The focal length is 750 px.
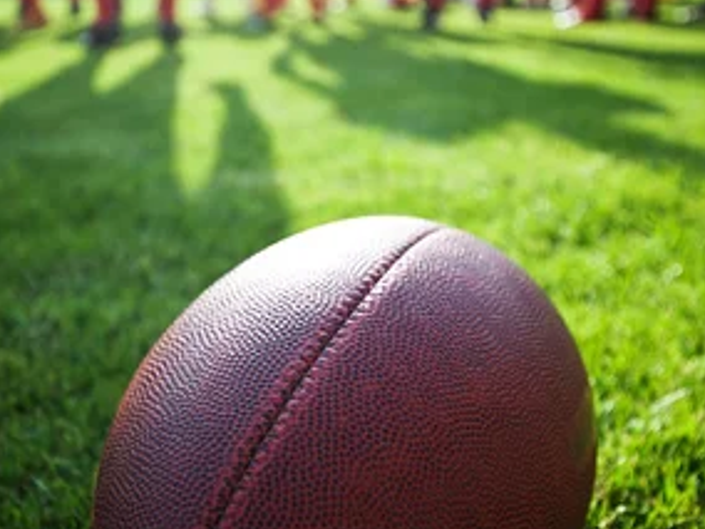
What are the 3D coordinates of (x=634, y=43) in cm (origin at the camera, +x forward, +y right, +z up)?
(705, 256, 200)

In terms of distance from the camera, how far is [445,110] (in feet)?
14.0

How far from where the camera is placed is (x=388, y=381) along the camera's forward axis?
939 mm

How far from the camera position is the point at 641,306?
208 cm

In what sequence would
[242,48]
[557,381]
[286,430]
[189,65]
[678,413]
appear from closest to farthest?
[286,430] → [557,381] → [678,413] → [189,65] → [242,48]

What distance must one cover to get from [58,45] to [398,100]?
14.4 ft

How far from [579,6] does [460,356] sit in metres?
10.1

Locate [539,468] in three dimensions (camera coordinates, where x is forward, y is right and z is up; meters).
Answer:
(1.01, 0.25, -0.28)

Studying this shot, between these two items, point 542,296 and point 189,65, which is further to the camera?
point 189,65

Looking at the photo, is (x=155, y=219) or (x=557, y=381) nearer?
(x=557, y=381)

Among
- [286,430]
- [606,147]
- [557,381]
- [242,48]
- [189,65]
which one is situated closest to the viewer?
[286,430]

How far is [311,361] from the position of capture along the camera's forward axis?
953 millimetres

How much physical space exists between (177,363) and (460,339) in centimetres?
39

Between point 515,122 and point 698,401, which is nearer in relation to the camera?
point 698,401

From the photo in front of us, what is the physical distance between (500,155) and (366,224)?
7.56ft

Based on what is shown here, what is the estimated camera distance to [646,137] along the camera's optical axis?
3.63 m

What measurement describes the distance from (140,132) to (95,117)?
51cm

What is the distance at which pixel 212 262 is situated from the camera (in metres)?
2.35

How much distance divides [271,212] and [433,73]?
10.6ft

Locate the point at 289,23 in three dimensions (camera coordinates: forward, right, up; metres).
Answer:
(10.32, -0.86, 3.22)

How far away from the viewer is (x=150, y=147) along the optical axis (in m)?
3.65

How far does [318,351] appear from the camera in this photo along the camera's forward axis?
3.15ft

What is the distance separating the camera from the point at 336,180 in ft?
9.97
